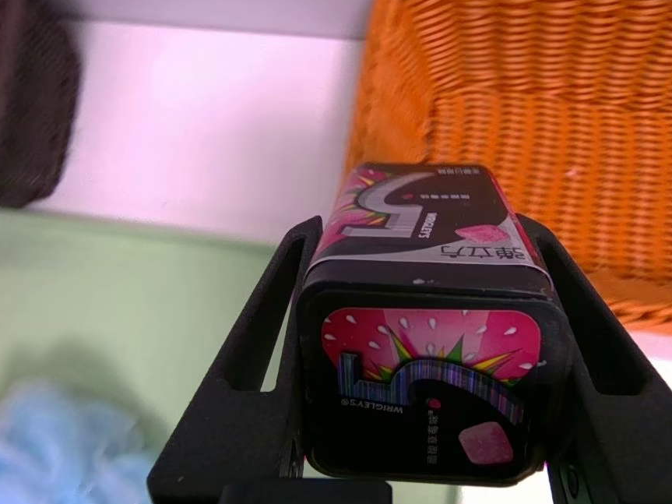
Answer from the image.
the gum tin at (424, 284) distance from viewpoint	8.3 cm.
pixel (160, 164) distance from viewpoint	39.2 cm.
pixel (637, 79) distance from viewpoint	31.9 cm.
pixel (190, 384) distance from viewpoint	34.6 cm.
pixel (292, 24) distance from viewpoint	38.1 cm.
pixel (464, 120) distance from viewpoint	35.1 cm.
